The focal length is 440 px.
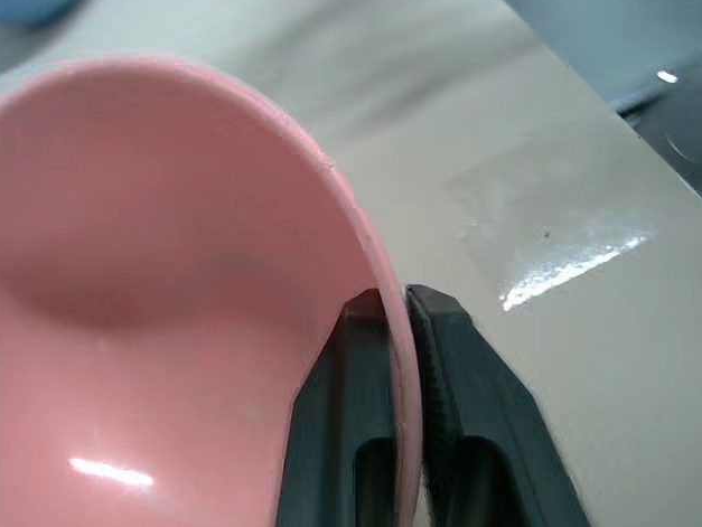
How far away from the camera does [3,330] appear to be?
128 mm

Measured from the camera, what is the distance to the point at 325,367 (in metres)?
0.07

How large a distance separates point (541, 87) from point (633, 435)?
0.454 feet

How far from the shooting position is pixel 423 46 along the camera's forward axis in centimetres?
21.6

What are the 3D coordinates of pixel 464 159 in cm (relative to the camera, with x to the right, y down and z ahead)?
(4.7, -4.3, 18.2)

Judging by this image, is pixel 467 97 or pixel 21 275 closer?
pixel 21 275

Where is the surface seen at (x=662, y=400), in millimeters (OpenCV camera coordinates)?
(89, 39, 123)

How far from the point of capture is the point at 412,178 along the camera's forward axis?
18.5 cm

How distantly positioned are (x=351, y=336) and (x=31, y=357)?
0.12m

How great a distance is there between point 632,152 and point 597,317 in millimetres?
66

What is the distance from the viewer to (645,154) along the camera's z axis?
158 millimetres

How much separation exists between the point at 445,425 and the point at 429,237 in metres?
0.12

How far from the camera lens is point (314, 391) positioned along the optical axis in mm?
64

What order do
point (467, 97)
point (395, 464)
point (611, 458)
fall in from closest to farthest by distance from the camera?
point (395, 464), point (611, 458), point (467, 97)

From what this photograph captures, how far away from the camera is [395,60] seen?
8.57 inches

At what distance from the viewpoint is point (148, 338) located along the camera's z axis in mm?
133

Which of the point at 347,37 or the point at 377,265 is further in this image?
the point at 347,37

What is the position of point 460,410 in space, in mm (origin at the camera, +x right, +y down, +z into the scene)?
(15, 20, 61)

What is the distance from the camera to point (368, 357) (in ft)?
0.22

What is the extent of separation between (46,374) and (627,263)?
0.615 ft

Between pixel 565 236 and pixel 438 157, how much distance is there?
61mm

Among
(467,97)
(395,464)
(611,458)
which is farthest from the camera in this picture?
(467,97)

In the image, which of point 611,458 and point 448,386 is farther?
point 611,458
